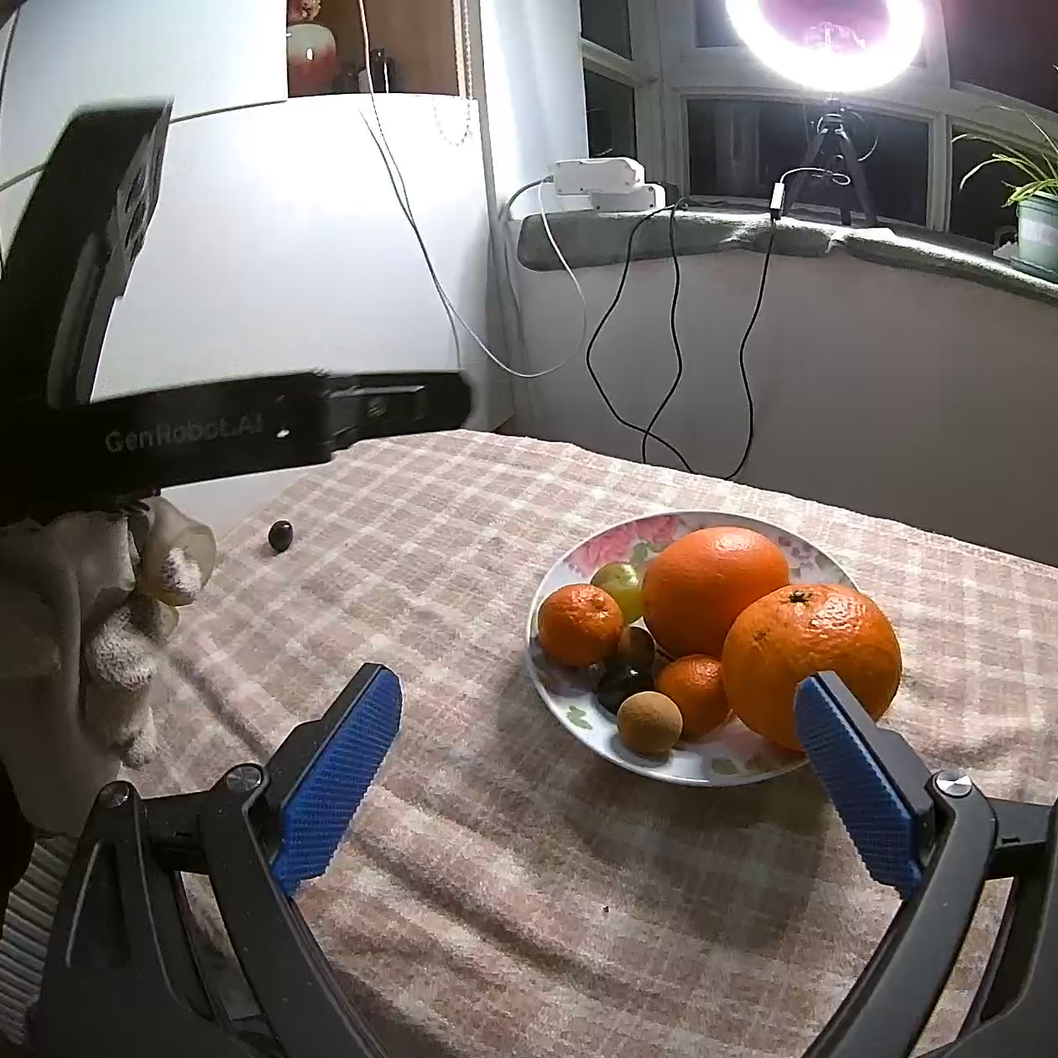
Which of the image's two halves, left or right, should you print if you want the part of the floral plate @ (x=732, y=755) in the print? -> right
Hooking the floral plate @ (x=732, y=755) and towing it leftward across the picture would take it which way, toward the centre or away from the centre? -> toward the centre
